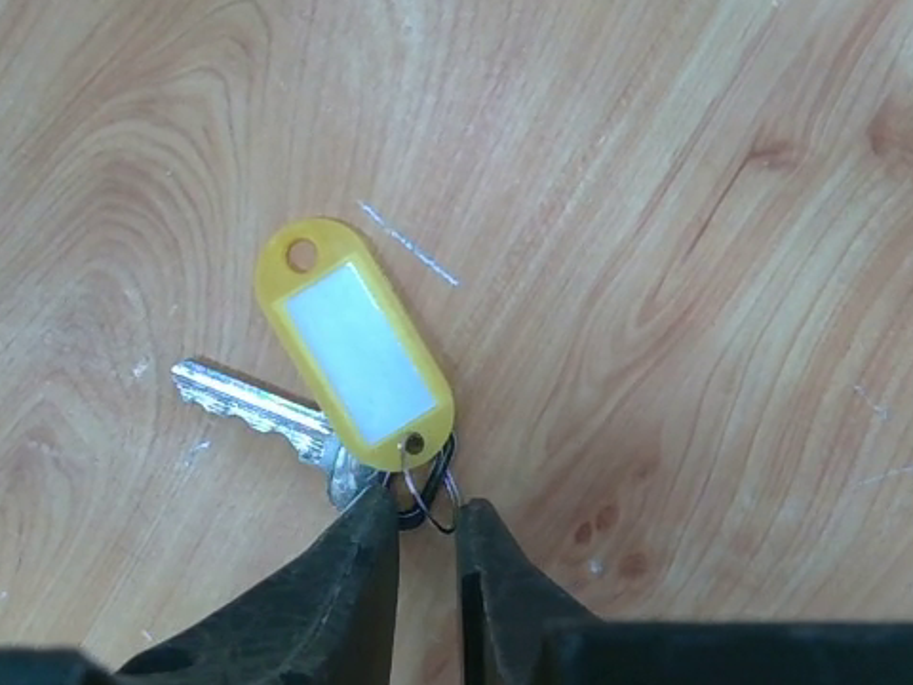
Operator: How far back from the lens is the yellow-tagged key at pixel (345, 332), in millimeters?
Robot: Around 146 mm.
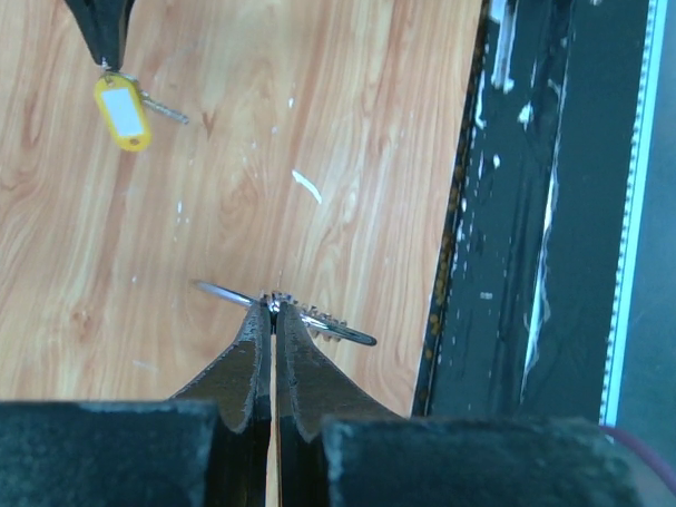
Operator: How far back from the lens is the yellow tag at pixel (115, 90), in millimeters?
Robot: Around 253 mm.
